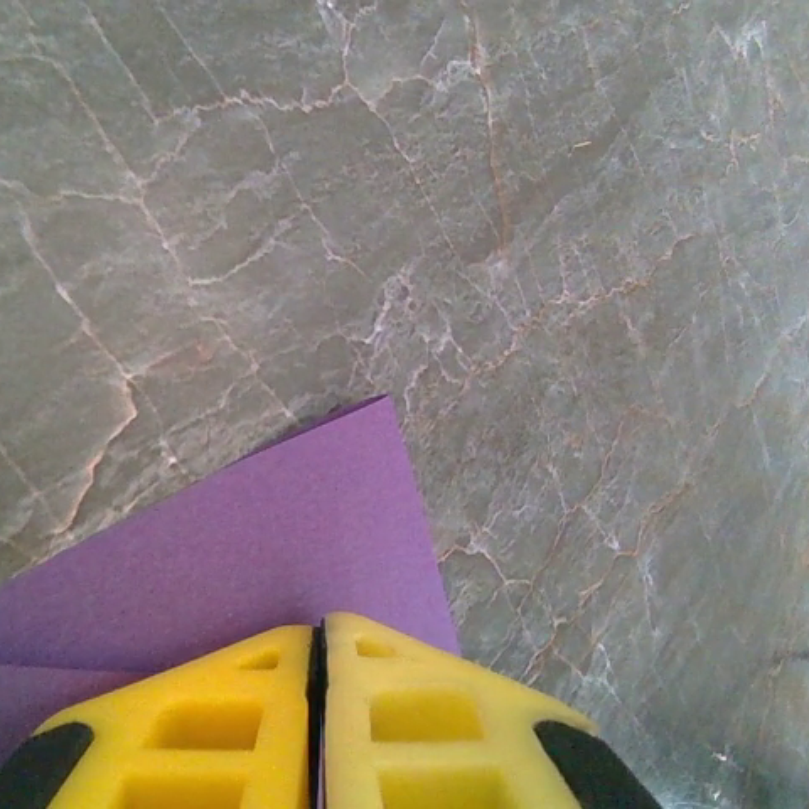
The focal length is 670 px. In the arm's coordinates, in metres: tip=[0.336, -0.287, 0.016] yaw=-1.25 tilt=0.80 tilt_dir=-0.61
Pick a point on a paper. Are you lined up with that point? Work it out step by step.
Paper: at (309, 530)
Where the gripper would land if lowered vertically: (301, 645)
Offset right in the picture ≈ 0.001 m
Offset up in the picture ≈ 0.016 m
Picture right, in the arm's axes = (cos(yaw), sin(yaw)) = (cos(-1.25), sin(-1.25)) = (0.315, -0.949)
Picture up, in the arm's axes = (-sin(yaw), cos(yaw)) = (0.949, 0.315)
Move = offset right × picture right + offset up × picture up = 0.001 × (0.315, -0.949) + 0.016 × (0.949, 0.315) = (0.015, 0.004) m
Target = tip + move = (0.336, -0.287) + (0.015, 0.004) = (0.351, -0.283) m
Distance to move = √(0.015² + 0.004²) = 0.016 m
Lined up (within 0.02 m)? 0.016 < 0.02, so yes
